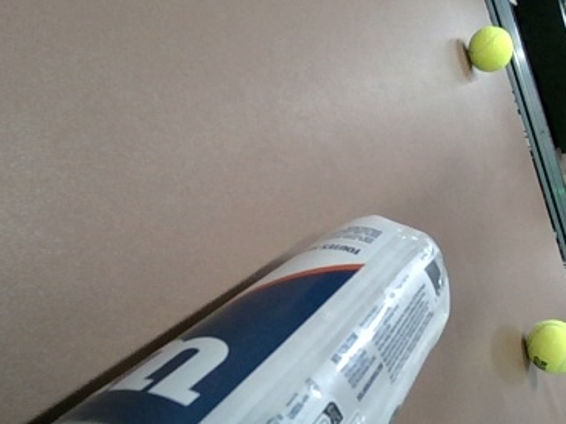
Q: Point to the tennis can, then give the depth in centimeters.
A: column 288, row 351, 17.0cm
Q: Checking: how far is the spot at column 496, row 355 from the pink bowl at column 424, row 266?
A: I'd need a view that shows the pink bowl, and this one doesn't.
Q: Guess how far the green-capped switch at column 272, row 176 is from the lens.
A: I don't see the green-capped switch anywhere in the frame.
